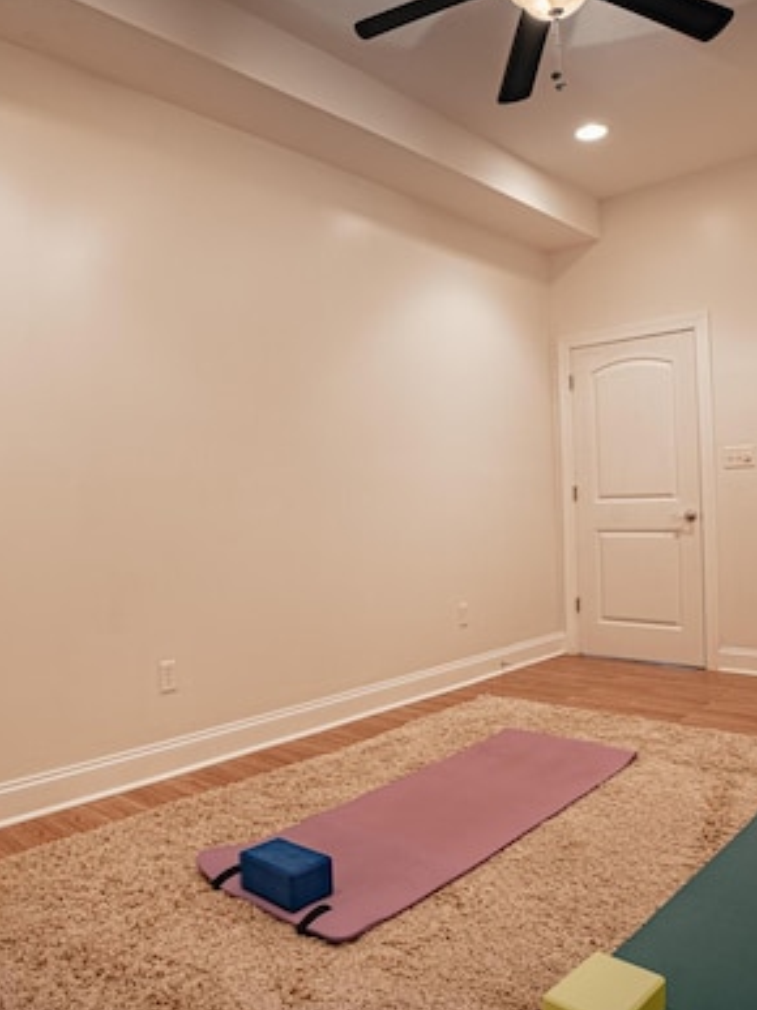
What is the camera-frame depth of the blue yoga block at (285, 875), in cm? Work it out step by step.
Edge pixels: (238, 871), (333, 871)
True size parallel to the image plane ≈ 24.2 cm
Apparent size = 333 − 238 = 95 px
Focal length ≈ 810 px
Depth = focal length × true size / apparent size = 810 × 24.2 / 95 = 206.3 cm
